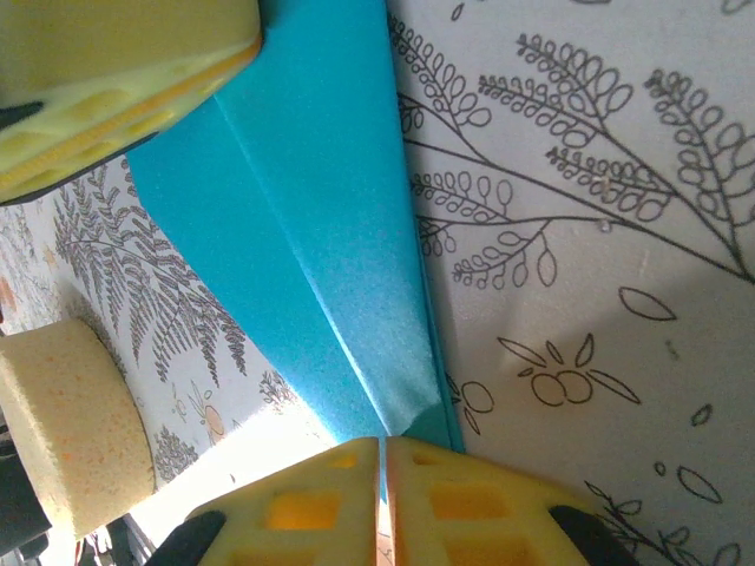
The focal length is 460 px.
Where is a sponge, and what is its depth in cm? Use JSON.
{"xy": [72, 425], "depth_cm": 18.7}
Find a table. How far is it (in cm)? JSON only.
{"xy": [566, 237], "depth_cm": 5.9}
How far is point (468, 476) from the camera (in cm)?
7.2
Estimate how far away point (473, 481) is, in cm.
7.1
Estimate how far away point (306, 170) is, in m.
0.085
